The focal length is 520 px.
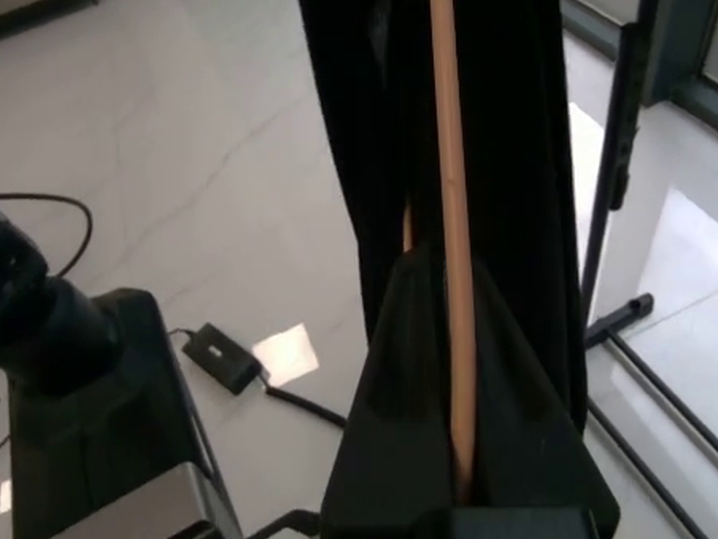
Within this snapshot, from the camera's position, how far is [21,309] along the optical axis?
0.404 meters

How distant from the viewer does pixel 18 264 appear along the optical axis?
1.271 ft

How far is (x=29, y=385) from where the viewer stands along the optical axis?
17.85 inches

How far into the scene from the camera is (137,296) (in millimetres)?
517
